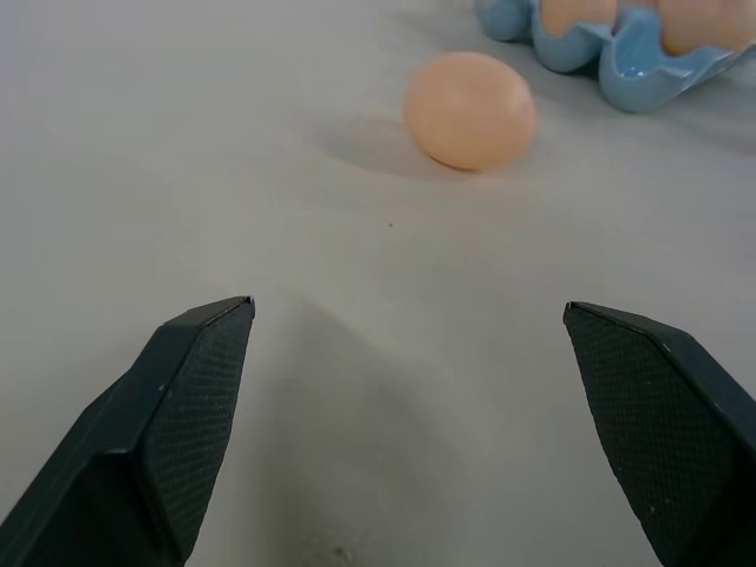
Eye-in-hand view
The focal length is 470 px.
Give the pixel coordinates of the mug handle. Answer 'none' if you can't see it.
none
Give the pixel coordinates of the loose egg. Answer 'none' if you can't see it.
x=468, y=108
